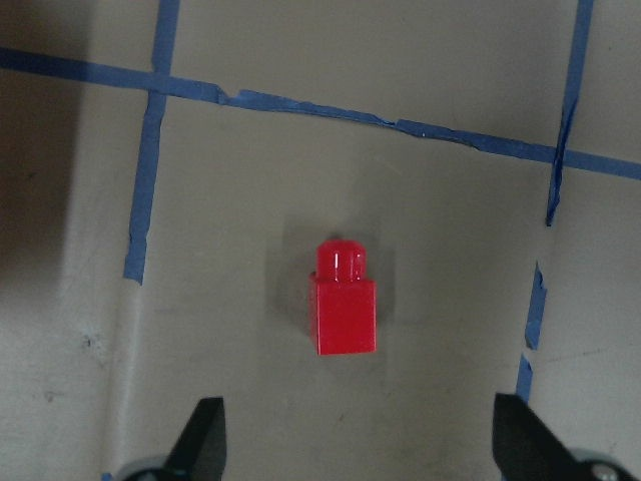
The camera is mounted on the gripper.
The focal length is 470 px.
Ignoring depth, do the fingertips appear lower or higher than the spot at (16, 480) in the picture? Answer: higher
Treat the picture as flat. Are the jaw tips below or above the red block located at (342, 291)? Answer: below
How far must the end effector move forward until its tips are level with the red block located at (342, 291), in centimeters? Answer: 7.8
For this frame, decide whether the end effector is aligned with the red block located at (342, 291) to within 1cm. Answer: no
